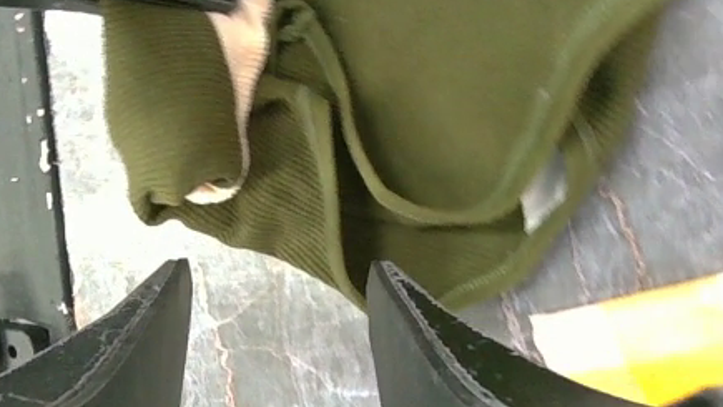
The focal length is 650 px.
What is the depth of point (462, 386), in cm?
8.2
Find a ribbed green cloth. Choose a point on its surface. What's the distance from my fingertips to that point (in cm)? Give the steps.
Where the fingertips would meet: pixel (279, 283), depth ≈ 14.9 cm
Ribbed green cloth: pixel (462, 32), depth ≈ 16.9 cm
Ahead = object depth − fingertip depth = 16.9 − 14.9 = 2.0 cm
Right of the fingertips ≈ 4.7 cm
Down from the fingertips ≈ -6.2 cm
Total distance = √(ahead² + right² + down²) = √(2.0² + 4.7² + (-6.2)²) = 8.0 cm
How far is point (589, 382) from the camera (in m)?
0.161
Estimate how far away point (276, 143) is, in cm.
19.5
